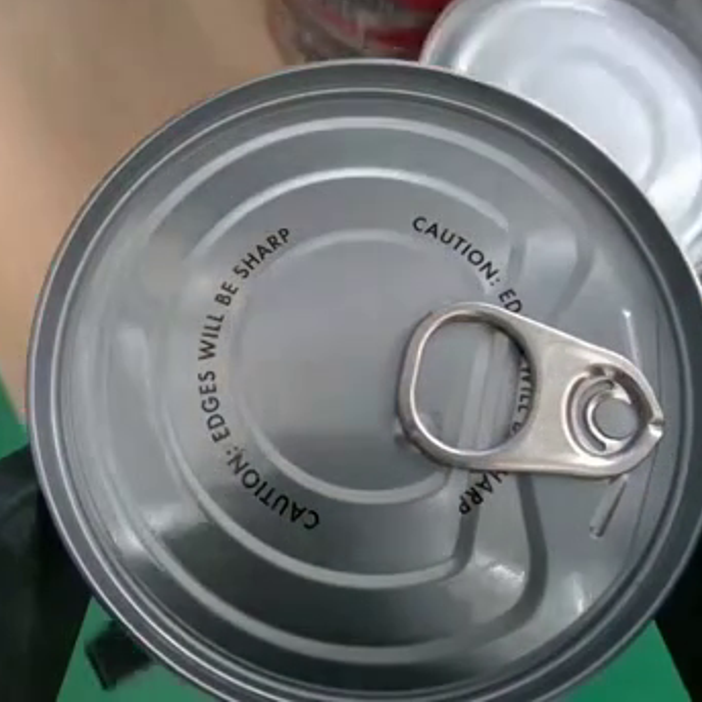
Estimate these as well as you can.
Quick sanity check: is the silver tin @ (376, 376) closer than 10 millimetres to the end effector tips?
a: Yes
b: No

b

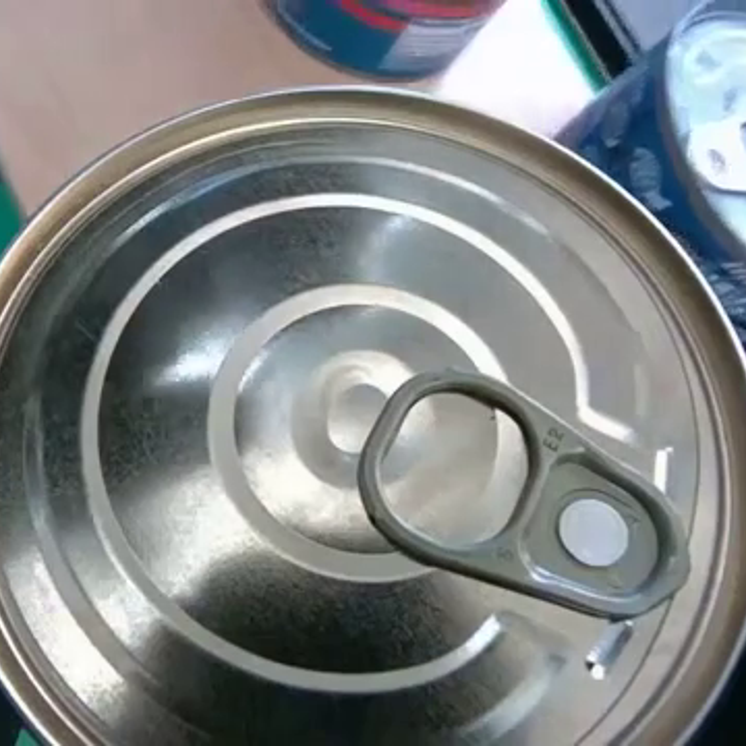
Quick sanity check: is the gold-lidded tin @ (361, 434) closer than 60 millimetres to the end effector tips?
a: Yes
b: No

a

